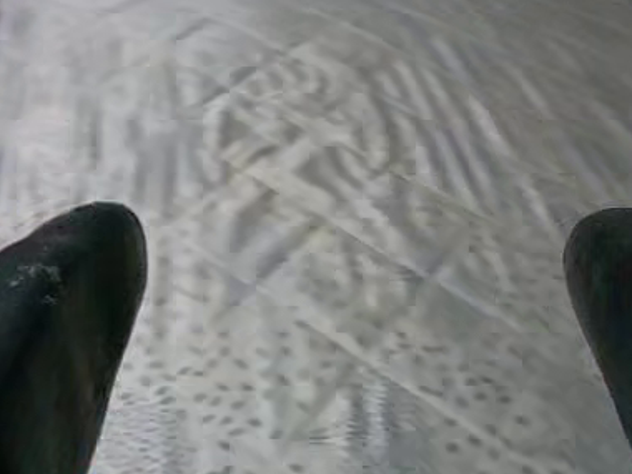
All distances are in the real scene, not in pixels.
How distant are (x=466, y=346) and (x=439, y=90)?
326mm

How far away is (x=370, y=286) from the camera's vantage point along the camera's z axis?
519 millimetres

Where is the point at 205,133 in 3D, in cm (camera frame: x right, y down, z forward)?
(-10.2, -9.5, 62.0)

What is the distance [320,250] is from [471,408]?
0.165 m

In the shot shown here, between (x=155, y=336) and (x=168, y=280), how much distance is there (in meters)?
0.049

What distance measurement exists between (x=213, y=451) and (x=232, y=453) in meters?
0.011

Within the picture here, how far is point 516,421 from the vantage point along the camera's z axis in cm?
45.6

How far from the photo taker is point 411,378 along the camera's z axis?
1.537 feet

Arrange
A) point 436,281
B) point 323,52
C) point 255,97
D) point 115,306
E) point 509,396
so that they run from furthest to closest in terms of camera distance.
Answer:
1. point 323,52
2. point 255,97
3. point 436,281
4. point 509,396
5. point 115,306

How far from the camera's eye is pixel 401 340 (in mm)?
489

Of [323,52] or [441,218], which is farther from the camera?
[323,52]

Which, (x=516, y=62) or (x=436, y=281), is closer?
(x=436, y=281)

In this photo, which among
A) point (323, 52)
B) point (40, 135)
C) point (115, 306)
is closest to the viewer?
point (115, 306)

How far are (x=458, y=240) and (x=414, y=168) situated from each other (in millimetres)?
91

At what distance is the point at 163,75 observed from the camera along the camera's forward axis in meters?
0.676

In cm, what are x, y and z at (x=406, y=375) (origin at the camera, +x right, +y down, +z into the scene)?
(6.2, 9.4, 47.0)

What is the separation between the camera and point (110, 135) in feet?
1.978

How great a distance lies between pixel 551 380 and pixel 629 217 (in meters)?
0.421

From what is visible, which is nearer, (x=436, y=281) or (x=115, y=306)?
(x=115, y=306)

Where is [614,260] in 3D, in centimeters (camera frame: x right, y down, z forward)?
(3.9, 0.3, 8.8)

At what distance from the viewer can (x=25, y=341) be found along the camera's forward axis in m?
0.065

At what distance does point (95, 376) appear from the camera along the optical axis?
3.31 inches

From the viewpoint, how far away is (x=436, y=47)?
2.553 feet
